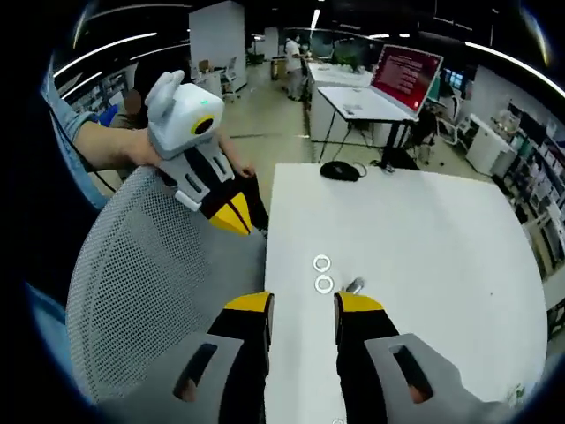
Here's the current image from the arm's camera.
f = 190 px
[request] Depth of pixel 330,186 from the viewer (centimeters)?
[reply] Approximately 50.4 cm.
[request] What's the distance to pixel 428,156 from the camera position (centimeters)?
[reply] Close to 209.3 cm.
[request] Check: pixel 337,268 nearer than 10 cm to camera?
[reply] Nope
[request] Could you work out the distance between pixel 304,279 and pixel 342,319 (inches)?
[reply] They're about 10.6 in apart.
